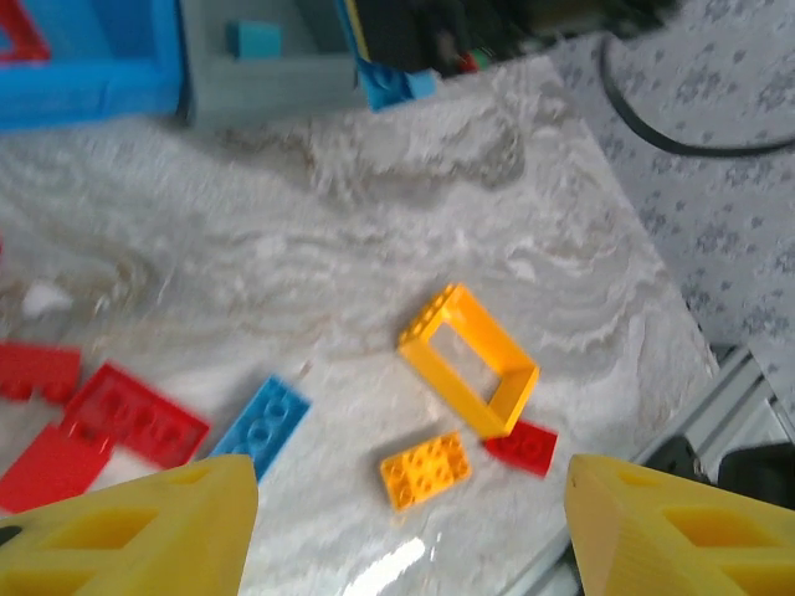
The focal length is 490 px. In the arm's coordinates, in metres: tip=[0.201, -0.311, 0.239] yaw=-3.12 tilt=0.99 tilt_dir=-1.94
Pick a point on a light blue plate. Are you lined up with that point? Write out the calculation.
Light blue plate: pixel (262, 426)
Spot straight below the gripper: (213, 510)
Error right in the image ≈ 0.017 m
Error up in the image ≈ 0.044 m
Image right, in the arm's axes = (cos(yaw), sin(yaw)) = (cos(-3.12), sin(-3.12)) = (-1.000, -0.022)
Image up, in the arm's axes = (-sin(yaw), cos(yaw)) = (0.022, -1.000)
Move = error right · image right + error up · image up = 0.017 · (-1.000, -0.022) + 0.044 · (0.022, -1.000) = (-0.016, -0.044) m
Target = tip + move = (0.201, -0.311) + (-0.016, -0.044) = (0.185, -0.355) m
Length of the move = √((-0.016)² + (-0.044)²) = 0.047 m
Lined up (within 0.02 m)? 0.047 ≥ 0.02, so no
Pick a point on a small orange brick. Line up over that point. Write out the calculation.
Small orange brick: pixel (426, 469)
Spot straight below the gripper: (213, 510)
Error right in the image ≈ 0.127 m
Error up in the image ≈ 0.026 m
Image right, in the arm's axes = (cos(yaw), sin(yaw)) = (cos(-3.12), sin(-3.12)) = (-1.000, -0.022)
Image up, in the arm's axes = (-sin(yaw), cos(yaw)) = (0.022, -1.000)
Move = error right · image right + error up · image up = 0.127 · (-1.000, -0.022) + 0.026 · (0.022, -1.000) = (-0.126, -0.029) m
Target = tip + move = (0.201, -0.311) + (-0.126, -0.029) = (0.075, -0.340) m
Length of the move = √((-0.126)² + (-0.029)²) = 0.129 m
Already lined up (within 0.02 m)? 0.129 ≥ 0.02, so no
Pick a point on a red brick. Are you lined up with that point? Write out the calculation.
Red brick: pixel (521, 445)
Spot straight below the gripper: (213, 510)
Error right in the image ≈ 0.209 m
Error up in the image ≈ 0.047 m
Image right, in the arm's axes = (cos(yaw), sin(yaw)) = (cos(-3.12), sin(-3.12)) = (-1.000, -0.022)
Image up, in the arm's axes = (-sin(yaw), cos(yaw)) = (0.022, -1.000)
Move = error right · image right + error up · image up = 0.209 · (-1.000, -0.022) + 0.047 · (0.022, -1.000) = (-0.208, -0.052) m
Target = tip + move = (0.201, -0.311) + (-0.208, -0.052) = (-0.007, -0.363) m
Length of the move = √((-0.208)² + (-0.052)²) = 0.214 m
Lined up (within 0.02 m)? 0.214 ≥ 0.02, so no
